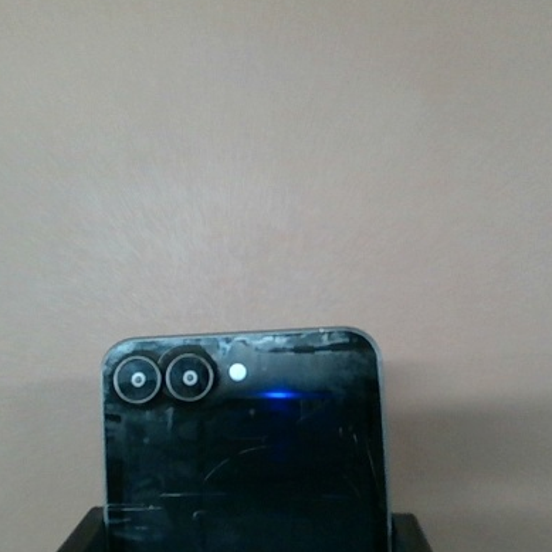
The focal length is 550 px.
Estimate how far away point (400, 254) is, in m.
0.225
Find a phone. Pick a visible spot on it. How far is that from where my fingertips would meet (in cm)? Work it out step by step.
Where the fingertips would meet: at (258, 532), depth ≈ 16.4 cm
Phone: at (249, 521), depth ≈ 14.0 cm
Ahead = object depth - fingertip depth = 14.0 - 16.4 = -2.4 cm
Right of the fingertips ≈ -0.1 cm
Down from the fingertips ≈ -1.2 cm
Distance = √(ahead² + right² + down²) = √((-2.4)² + (-0.1)² + (-1.2)²) = 2.7 cm
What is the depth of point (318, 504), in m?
0.140
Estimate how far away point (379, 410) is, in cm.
14.3
